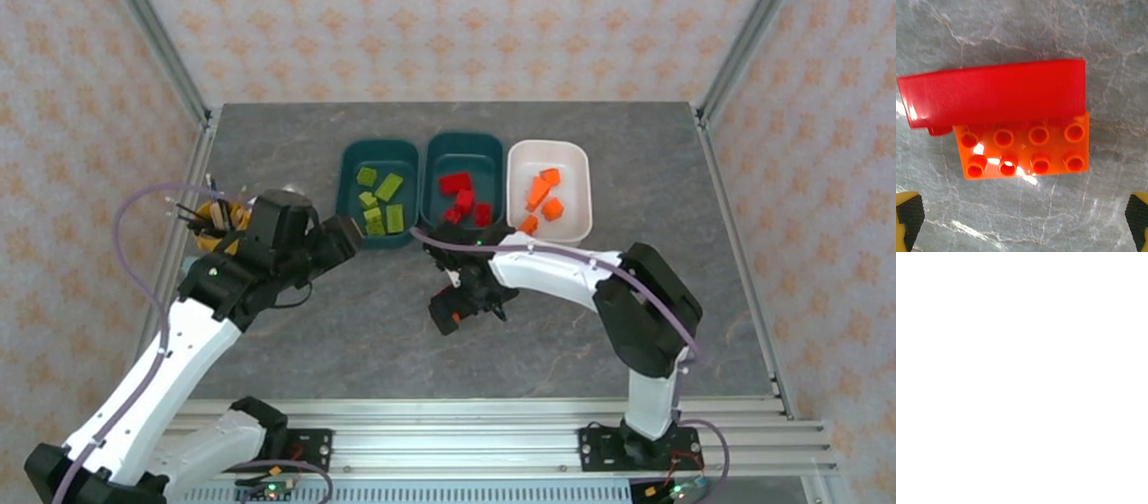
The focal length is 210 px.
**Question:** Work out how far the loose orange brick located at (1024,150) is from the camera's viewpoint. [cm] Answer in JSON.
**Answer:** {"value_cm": 9.8}

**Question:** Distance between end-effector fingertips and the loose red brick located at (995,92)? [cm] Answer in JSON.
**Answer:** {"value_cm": 5.3}

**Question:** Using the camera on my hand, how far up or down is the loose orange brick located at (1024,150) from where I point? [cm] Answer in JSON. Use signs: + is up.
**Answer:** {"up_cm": 1.9}

